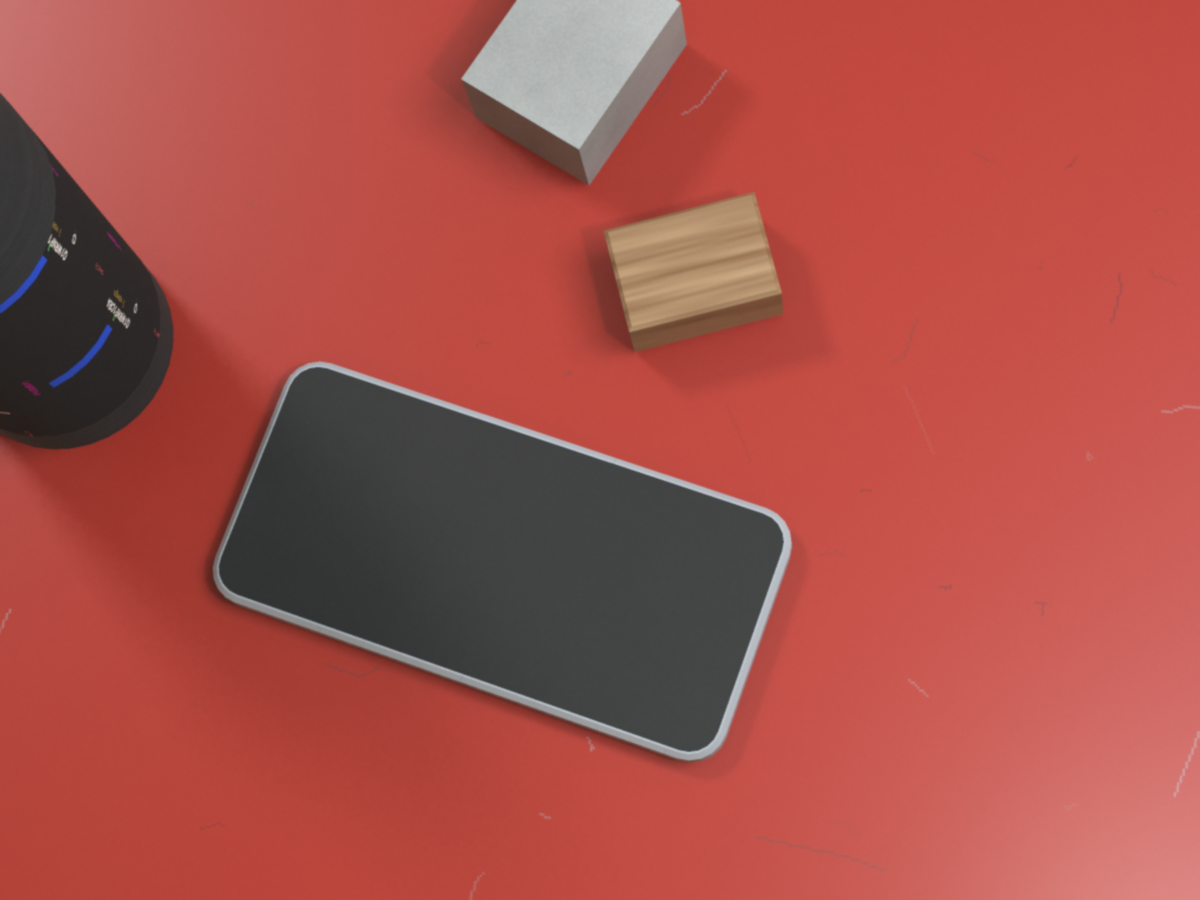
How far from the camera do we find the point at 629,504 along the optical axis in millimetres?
705

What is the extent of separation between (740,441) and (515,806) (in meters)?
0.12

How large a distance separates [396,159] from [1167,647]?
0.26 meters

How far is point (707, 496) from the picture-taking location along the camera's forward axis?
0.70 m

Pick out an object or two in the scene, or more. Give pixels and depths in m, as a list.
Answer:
- phone (505, 560): 0.704 m

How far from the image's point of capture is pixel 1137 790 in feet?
2.23

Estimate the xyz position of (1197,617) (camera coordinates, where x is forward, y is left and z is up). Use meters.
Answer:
(0.690, -0.161, -0.045)

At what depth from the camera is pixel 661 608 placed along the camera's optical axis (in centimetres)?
69.6

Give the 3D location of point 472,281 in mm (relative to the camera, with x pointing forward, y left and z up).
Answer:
(734, 37, 48)

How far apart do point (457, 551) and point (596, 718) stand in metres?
0.06

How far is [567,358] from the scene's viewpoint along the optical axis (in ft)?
2.38

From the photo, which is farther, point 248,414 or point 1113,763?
point 248,414

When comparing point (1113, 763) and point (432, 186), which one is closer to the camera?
point (1113, 763)

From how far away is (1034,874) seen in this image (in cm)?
67.7

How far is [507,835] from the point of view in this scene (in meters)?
0.69

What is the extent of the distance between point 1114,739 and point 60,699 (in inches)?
11.42

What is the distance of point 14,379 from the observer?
667 millimetres
